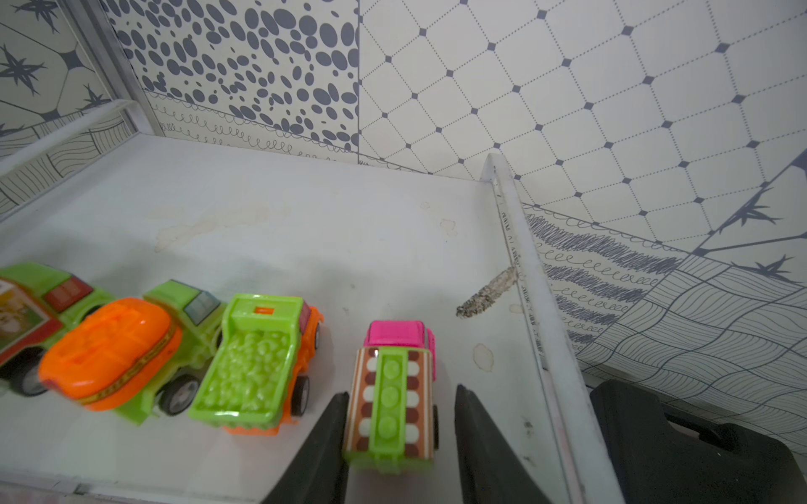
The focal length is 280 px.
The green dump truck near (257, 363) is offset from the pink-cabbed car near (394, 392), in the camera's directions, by 44 mm left, 6 mm up and 6 mm forward.
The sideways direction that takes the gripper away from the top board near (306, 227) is right.
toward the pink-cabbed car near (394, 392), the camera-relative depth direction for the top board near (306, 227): closer
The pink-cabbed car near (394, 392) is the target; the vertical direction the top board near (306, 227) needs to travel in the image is down.
